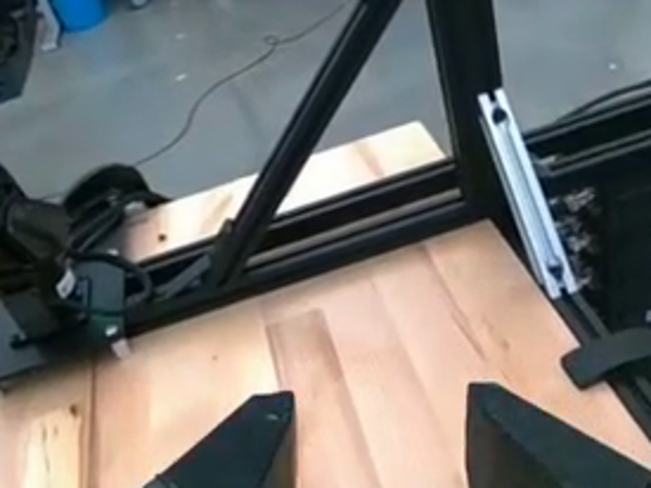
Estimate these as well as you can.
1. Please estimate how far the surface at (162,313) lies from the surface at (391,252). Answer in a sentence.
The estimated distance from the surface at (391,252) to the surface at (162,313) is 18.6 cm.
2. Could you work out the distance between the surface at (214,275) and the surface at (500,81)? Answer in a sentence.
The straight-line distance between the surface at (214,275) and the surface at (500,81) is 25.6 cm.
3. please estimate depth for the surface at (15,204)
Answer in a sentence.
In camera coordinates, the surface at (15,204) has a depth of 52.4 cm.
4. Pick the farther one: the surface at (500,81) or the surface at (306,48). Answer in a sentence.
Given the surface at (500,81) and the surface at (306,48), the farther one from the lens is the surface at (306,48).
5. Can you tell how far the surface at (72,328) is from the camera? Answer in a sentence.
From the lens, the surface at (72,328) is about 59.2 cm away.
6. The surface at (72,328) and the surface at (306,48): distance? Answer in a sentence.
The surface at (306,48) lies at a distance from the surface at (72,328) of about 273.1 cm.
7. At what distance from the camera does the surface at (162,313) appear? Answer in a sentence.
Measured from the camera, the surface at (162,313) is 59.7 cm away.
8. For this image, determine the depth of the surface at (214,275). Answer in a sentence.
The surface at (214,275) is at a depth of 59.6 cm.
